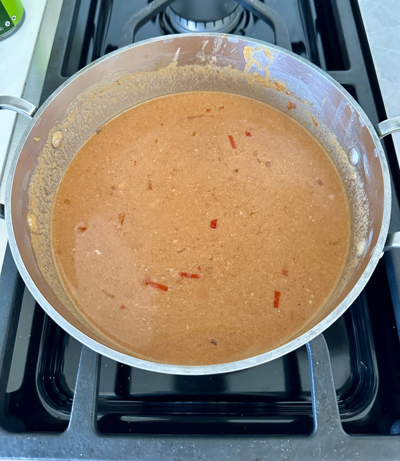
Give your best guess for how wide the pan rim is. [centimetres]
29.5 centimetres.
